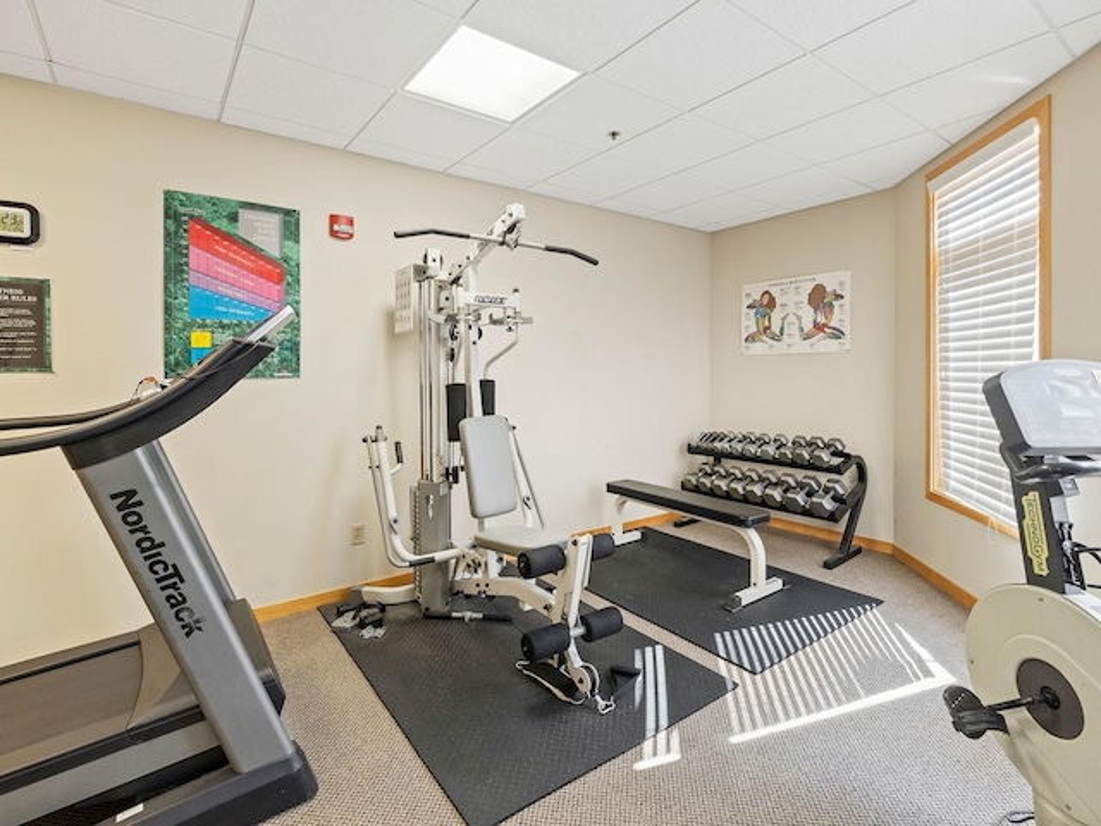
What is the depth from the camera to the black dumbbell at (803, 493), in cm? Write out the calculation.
Edge pixels: (810, 476), (793, 512)
Actual size parallel to the image plane ≈ 26.1 cm
Size in the image = √((810 - 793)² + (512 - 476)²) = 40 px
Focal length ≈ 560 px
Depth = focal length × actual size / size in the image = 560 × 26.1 / 40 = 365.4 cm
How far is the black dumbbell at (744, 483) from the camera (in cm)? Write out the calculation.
Edge pixels: (728, 491), (763, 491)
Actual size parallel to the image plane ≈ 25.0 cm
Size in the image = 763 - 728 = 35 px
Depth = focal length × actual size / size in the image = 560 × 25.0 / 35 = 400.0 cm
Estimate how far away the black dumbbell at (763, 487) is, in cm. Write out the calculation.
Edge pixels: (744, 491), (782, 491)
Actual size parallel to the image plane ≈ 26.5 cm
Size in the image = 782 - 744 = 38 px
Depth = focal length × actual size / size in the image = 560 × 26.5 / 38 = 390.5 cm
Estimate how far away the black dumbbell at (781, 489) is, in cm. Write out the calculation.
Edge pixels: (793, 475), (769, 507)
Actual size parallel to the image plane ≈ 27.1 cm
Size in the image = √((793 - 769)² + (507 - 475)²) = 40 px
Depth = focal length × actual size / size in the image = 560 × 27.1 / 40 = 379.4 cm
